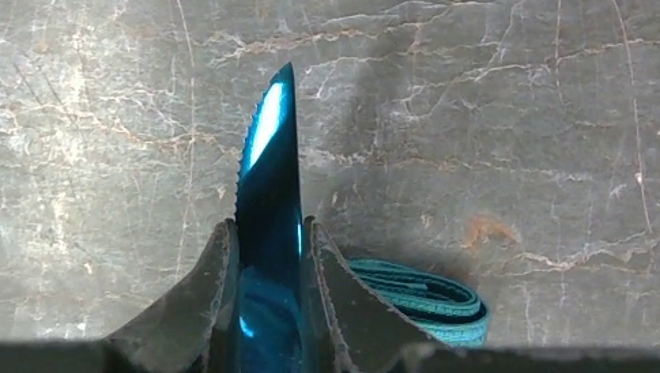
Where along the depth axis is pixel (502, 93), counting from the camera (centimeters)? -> 20.0 cm
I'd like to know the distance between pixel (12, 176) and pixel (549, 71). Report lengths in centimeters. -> 18.8 cm
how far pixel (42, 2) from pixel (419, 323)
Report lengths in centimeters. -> 16.2 cm
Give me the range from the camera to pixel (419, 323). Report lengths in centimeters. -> 19.1 cm
